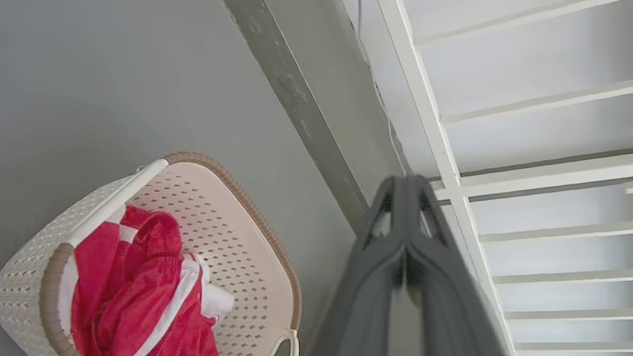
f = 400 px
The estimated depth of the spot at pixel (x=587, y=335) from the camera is 116.6 centimetres.
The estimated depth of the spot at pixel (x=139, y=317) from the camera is 40.7 centimetres.
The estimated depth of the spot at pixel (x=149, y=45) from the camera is 57.8 centimetres.
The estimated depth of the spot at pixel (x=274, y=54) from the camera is 74.1 centimetres.
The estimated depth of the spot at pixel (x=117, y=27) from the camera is 54.3 centimetres.
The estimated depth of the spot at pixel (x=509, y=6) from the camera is 85.2 centimetres.
